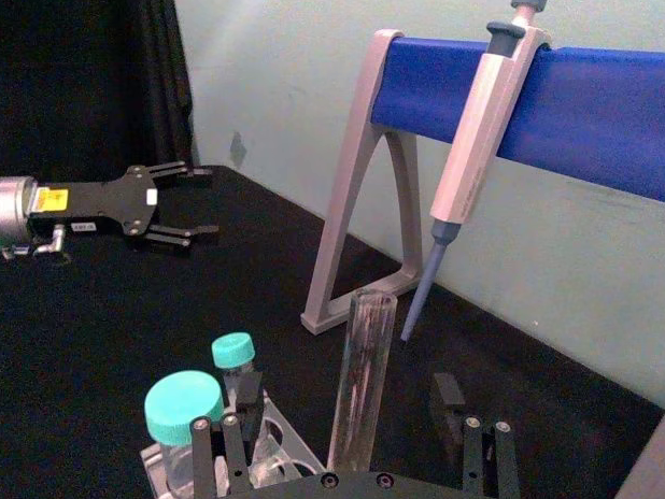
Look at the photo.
1. How far is the tube at (365, 348) located from the spot at pixel (589, 210)? In inches, please.
11.5 in
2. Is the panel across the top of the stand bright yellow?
No, it's blue.
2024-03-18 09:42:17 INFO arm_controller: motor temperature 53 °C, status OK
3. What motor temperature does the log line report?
53 °C
4. Guess how far the tube at (365, 348) is from the lens. In inches, please.
6.5 in
5. Which is nearer in depth, the spot at pixel (652, 132) or the spot at pixel (117, 194)?
The spot at pixel (652, 132)
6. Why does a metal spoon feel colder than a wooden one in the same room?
Metal conducts heat away from your hand faster than wood does.
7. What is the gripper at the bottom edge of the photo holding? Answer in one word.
Nothing
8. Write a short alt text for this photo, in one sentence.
A robot's wrist view of a lab bench with a pipette hanging on a stand, a clear tube and teal-capped containers in a rack.
